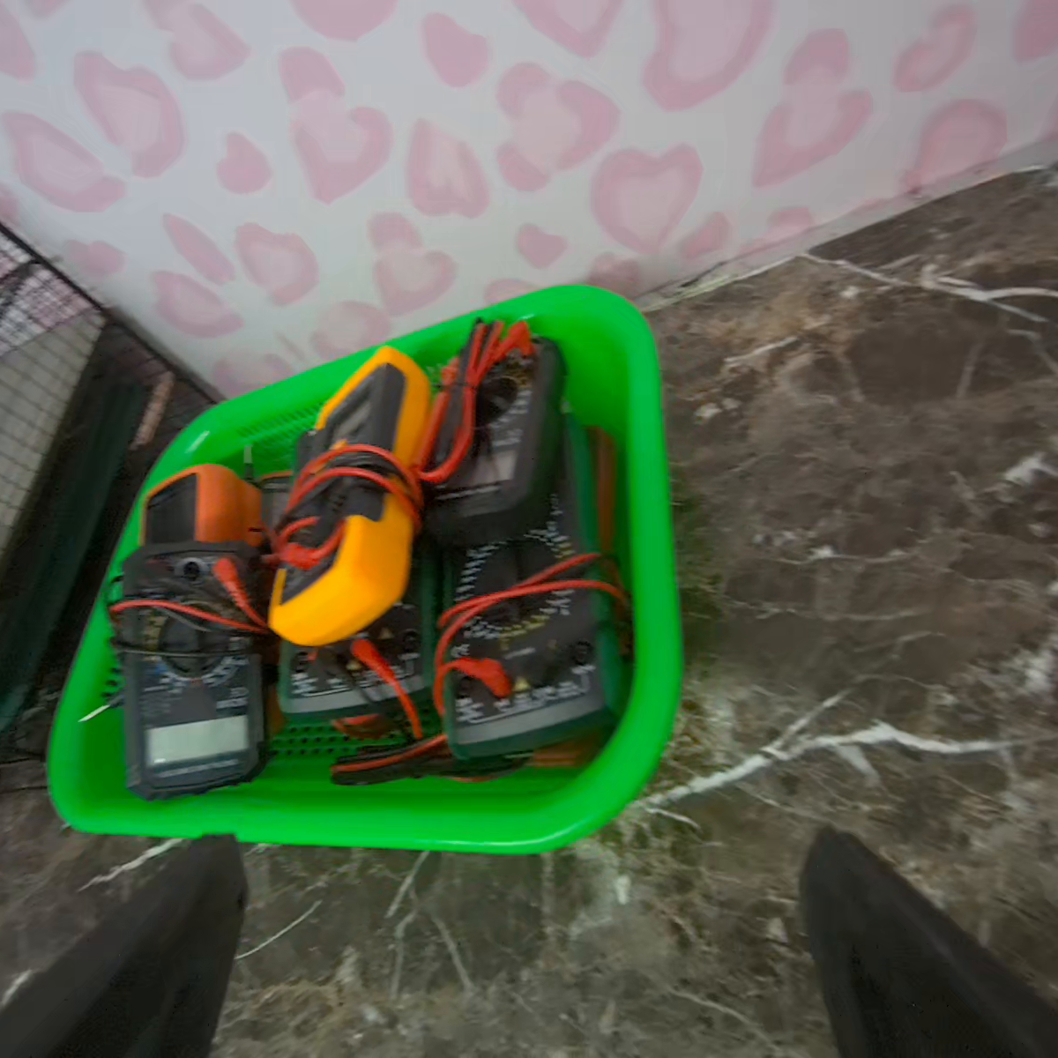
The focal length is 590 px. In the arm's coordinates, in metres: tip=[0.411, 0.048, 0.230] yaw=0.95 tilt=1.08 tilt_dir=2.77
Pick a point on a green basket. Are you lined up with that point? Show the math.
Green basket: at (535, 809)
Going straight down, the gripper lands at: (725, 911)
Gap right in the picture: about -0.050 m
Gap up in the picture: about 0.028 m
Picture right, in the arm's axes = (cos(yaw), sin(yaw)) = (cos(0.95), sin(0.95)) = (0.582, 0.813)
Picture up, in the arm's axes = (-sin(yaw), cos(yaw)) = (-0.813, 0.582)
Move = gap right * picture right + gap up * picture up = -0.050 * (0.582, 0.813) + 0.028 * (-0.813, 0.582) = (-0.052, -0.024) m
New position = tip + move = (0.411, 0.048) + (-0.052, -0.024) = (0.359, 0.024) m
Length of the move = sqrt((-0.052)^2 + (-0.024)^2) = 0.057 m
Lined up (within 0.02 m)? 0.057 >= 0.02, so no
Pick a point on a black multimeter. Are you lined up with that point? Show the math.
Black multimeter: at (553, 637)
Going straight down, the gripper lands at: (725, 911)
Gap right in the picture: about -0.043 m
Gap up in the picture: about 0.093 m
Picture right, in the arm's axes = (cos(yaw), sin(yaw)) = (cos(0.95), sin(0.95)) = (0.582, 0.813)
Picture up, in the arm's axes = (-sin(yaw), cos(yaw)) = (-0.813, 0.582)
Move = gap right * picture right + gap up * picture up = -0.043 * (0.582, 0.813) + 0.093 * (-0.813, 0.582) = (-0.101, 0.019) m
New position = tip + move = (0.411, 0.048) + (-0.101, 0.019) = (0.310, 0.067) m
Length of the move = sqrt((-0.101)^2 + 0.019^2) = 0.103 m
Lined up (within 0.02 m)? 0.103 >= 0.02, so no
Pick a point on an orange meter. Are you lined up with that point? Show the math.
Orange meter: at (353, 512)
Going straight down, the gripper lands at: (725, 911)
Gap right in the picture: about -0.107 m
Gap up in the picture: about 0.131 m
Picture right, in the arm's axes = (cos(yaw), sin(yaw)) = (cos(0.95), sin(0.95)) = (0.582, 0.813)
Picture up, in the arm's axes = (-sin(yaw), cos(yaw)) = (-0.813, 0.582)
Move = gap right * picture right + gap up * picture up = -0.107 * (0.582, 0.813) + 0.131 * (-0.813, 0.582) = (-0.169, -0.011) m
New position = tip + move = (0.411, 0.048) + (-0.169, -0.011) = (0.242, 0.037) m
Length of the move = sqrt((-0.169)^2 + (-0.011)^2) = 0.169 m
Lined up (within 0.02 m)? 0.169 >= 0.02, so no
